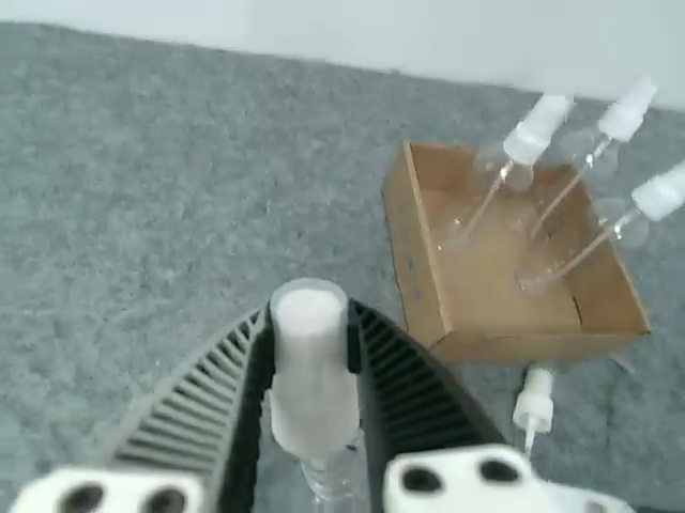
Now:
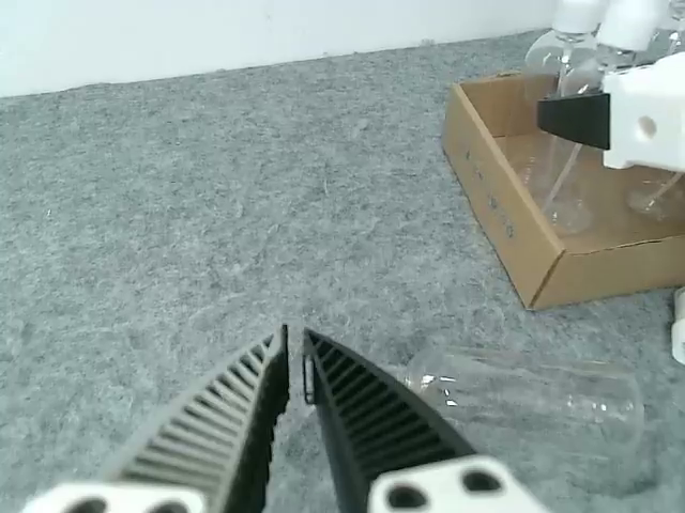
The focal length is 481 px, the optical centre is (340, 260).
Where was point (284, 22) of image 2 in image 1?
[262, 13]
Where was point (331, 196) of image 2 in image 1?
[271, 216]
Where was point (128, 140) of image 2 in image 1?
[79, 104]
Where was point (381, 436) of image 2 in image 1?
on the gripper
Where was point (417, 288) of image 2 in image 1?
hidden
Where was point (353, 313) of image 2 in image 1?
hidden
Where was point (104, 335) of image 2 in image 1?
[26, 318]
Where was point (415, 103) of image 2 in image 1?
[369, 135]
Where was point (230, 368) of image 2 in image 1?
on the gripper
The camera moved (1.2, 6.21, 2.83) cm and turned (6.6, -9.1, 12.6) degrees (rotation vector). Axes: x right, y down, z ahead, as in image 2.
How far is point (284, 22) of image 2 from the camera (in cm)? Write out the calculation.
Match in image 1: (262, 13)
Lens distortion: small
With the camera's turn undone = (262, 13) rotated by (-6.6, 9.1, -12.6) degrees = (298, 96)
Shift in y = 96 − 22 = 74 px
Pixels from centre = 96 − 260 = -164 px
Depth = (focal length × move down − pixels from centre × move ahead) ÷ shift = (481 × 6.21 − (-164) × 2.83) ÷ 74 = (2987.01 − (-464.12)) ÷ 74 = 3451.13 ÷ 74 = 46.6 cm
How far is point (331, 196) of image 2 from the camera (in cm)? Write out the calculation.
Match in image 1: (271, 216)
Lens distortion: small
With the camera's turn undone = (271, 216) rotated by (-6.6, 9.1, -12.6) degrees = (346, 279)
Shift in y = 279 − 196 = 83 px
Pixels from centre = 279 − 260 = 19 px
Depth = (focal length × move down − pixels from centre × move ahead) ÷ shift = (481 × 6.21 − 19 × 2.83) ÷ 83 = (2987.01 − 53.77) ÷ 83 = 2933.24 ÷ 83 = 35.3 cm
